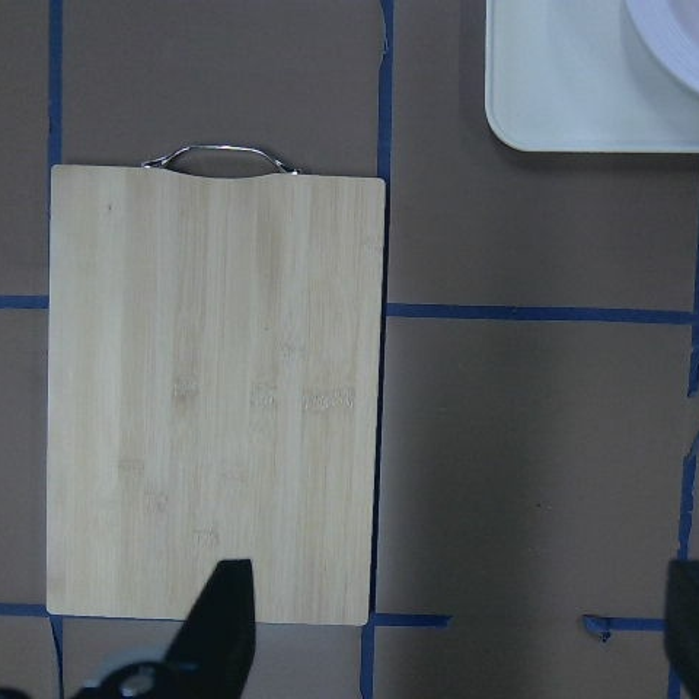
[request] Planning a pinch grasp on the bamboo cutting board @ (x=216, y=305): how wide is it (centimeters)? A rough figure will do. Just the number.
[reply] 24
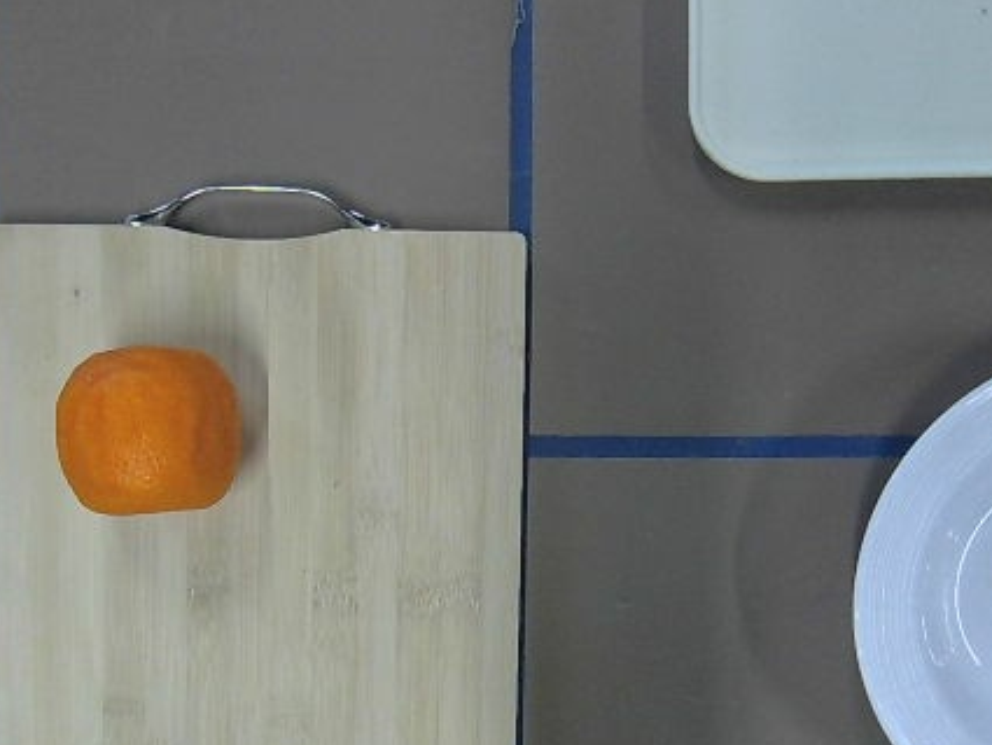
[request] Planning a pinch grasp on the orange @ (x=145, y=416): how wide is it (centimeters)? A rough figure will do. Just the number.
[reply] 7
